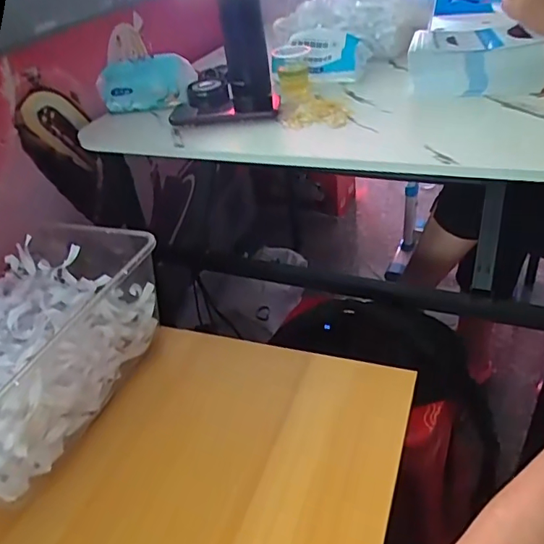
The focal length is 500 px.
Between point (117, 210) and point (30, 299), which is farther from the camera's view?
point (117, 210)

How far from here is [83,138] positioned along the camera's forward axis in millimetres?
787

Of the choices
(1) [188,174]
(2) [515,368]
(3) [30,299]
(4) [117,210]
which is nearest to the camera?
(3) [30,299]

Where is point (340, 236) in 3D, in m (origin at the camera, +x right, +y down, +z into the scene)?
(0.233, -0.122, 1.707)

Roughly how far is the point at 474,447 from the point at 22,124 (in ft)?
2.66

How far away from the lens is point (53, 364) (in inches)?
19.60

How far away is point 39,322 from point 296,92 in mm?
517

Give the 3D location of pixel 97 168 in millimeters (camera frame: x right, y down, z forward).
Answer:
(-301, -179, 869)

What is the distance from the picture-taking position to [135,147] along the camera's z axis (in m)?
0.74

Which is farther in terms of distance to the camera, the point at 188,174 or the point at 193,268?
the point at 188,174

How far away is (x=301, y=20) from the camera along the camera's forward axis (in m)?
0.87

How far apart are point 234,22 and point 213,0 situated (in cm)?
4.9

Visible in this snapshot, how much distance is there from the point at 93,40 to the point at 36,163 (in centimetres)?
24.1

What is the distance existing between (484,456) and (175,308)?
2.030ft

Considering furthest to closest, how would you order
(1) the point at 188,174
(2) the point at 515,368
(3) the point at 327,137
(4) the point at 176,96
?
1. (2) the point at 515,368
2. (1) the point at 188,174
3. (4) the point at 176,96
4. (3) the point at 327,137

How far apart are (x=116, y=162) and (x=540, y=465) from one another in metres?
0.75

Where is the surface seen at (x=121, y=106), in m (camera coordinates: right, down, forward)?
(-0.246, -0.272, 0.825)

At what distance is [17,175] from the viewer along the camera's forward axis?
2.390 ft

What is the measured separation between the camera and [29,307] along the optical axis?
571 millimetres

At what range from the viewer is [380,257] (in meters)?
1.73

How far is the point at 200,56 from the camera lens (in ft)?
2.96

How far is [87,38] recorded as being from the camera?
2.704ft

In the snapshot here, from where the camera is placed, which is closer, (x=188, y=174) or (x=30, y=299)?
(x=30, y=299)
